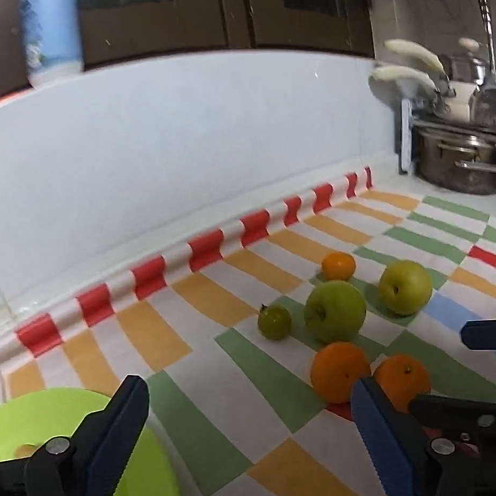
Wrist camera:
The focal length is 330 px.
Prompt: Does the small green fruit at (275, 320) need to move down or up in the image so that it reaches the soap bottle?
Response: up

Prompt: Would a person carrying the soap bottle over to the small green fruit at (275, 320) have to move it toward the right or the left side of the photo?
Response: right

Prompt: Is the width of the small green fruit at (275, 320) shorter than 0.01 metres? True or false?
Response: false

